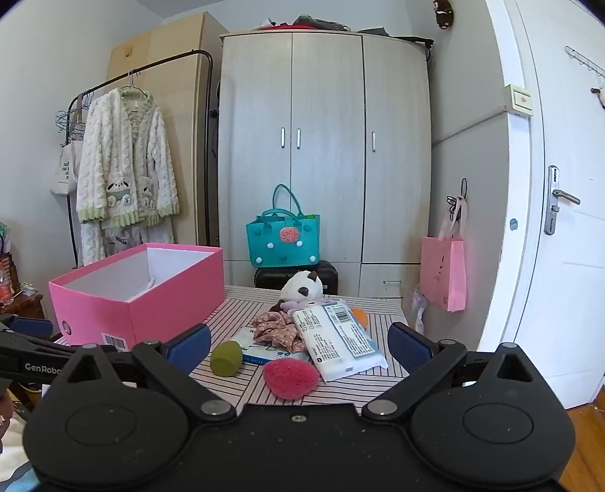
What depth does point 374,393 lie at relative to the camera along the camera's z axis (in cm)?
31.2

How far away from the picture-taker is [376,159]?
123.5 centimetres

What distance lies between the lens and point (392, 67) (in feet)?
3.60

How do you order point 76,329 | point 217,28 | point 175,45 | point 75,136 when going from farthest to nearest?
point 217,28
point 175,45
point 75,136
point 76,329

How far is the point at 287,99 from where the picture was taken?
1.17 m

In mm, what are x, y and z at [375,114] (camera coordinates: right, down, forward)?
(367, -706, 1174)

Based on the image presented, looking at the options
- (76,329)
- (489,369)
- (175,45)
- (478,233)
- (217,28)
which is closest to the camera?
(489,369)

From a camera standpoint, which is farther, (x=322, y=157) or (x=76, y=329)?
(x=322, y=157)

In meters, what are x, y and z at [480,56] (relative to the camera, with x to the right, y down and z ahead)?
(0.645, -0.731, 0.636)

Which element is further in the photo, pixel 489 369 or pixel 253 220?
pixel 253 220

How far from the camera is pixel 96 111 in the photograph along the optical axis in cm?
82.5

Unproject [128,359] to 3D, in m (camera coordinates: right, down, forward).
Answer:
(-0.056, 0.032, 0.077)

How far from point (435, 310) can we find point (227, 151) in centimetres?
121.8

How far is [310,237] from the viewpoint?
1.17 m

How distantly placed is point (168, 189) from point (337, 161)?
0.83 meters

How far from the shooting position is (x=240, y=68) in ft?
3.69

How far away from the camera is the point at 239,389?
315 millimetres

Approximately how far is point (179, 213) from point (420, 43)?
1.61 meters

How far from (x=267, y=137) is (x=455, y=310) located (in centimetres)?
108.8

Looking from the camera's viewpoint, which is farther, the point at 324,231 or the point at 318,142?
the point at 324,231

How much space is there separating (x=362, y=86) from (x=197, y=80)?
0.87 metres

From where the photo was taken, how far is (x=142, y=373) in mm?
75

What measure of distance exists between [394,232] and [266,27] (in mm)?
1304
